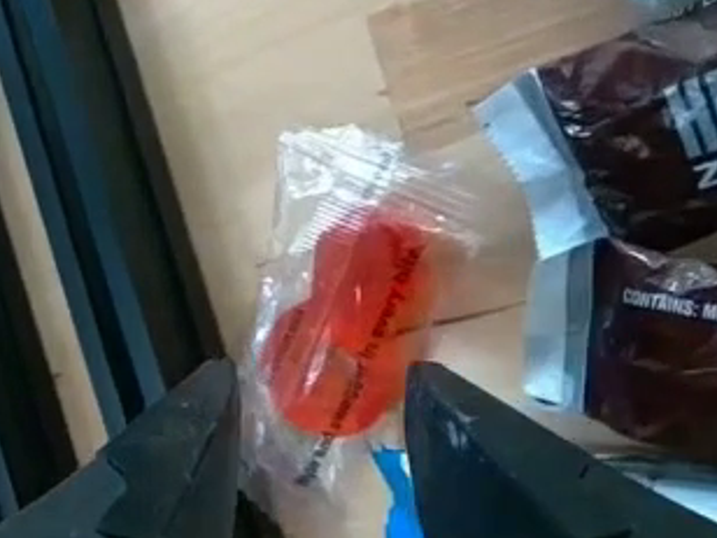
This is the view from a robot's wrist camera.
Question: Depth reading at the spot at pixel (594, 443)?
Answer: 124 mm

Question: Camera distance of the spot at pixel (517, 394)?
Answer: 131 mm

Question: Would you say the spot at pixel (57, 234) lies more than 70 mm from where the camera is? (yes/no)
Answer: Yes

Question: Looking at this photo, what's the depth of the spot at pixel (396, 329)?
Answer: 133 mm

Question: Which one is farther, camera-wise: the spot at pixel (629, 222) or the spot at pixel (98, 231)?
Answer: The spot at pixel (98, 231)

